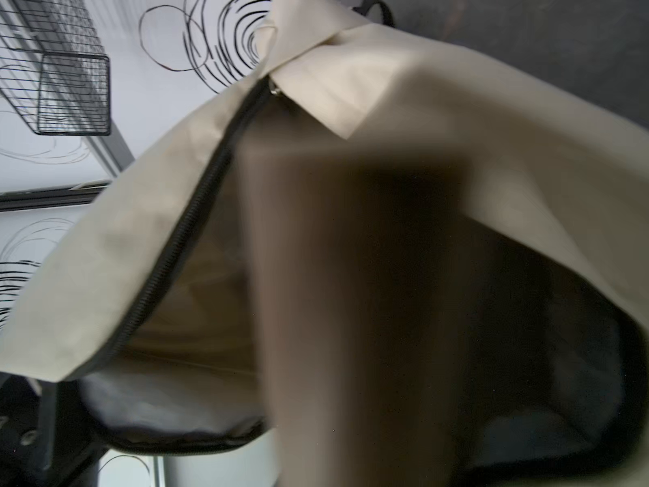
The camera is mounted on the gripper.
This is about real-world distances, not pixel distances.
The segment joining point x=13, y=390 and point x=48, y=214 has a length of 32.3 inches.
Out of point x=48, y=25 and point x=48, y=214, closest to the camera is point x=48, y=25.
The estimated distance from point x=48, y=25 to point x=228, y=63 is 10.8 inches.
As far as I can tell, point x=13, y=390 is 6.8 inches from the camera.
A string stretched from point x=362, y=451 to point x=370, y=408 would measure 0.3 inches.
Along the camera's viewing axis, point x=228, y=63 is 23.0 inches out.
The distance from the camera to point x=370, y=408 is 2.8 inches.
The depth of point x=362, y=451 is 2.5 inches.
